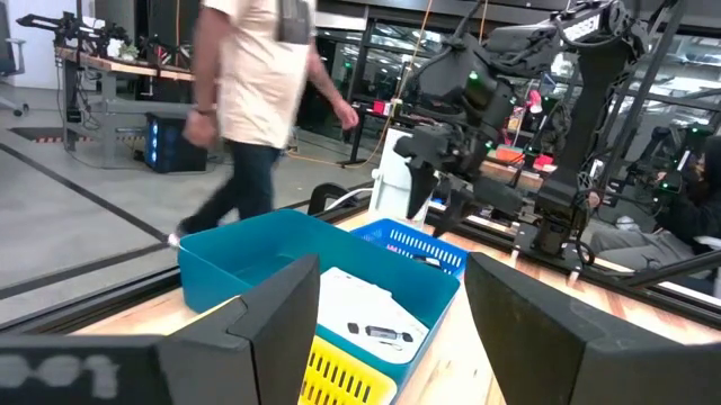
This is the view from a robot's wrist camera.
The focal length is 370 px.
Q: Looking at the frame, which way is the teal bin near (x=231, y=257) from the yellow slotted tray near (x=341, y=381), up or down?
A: up
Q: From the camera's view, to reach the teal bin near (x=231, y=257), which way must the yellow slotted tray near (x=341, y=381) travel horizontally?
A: left
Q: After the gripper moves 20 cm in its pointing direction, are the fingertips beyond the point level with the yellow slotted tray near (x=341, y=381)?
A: Yes
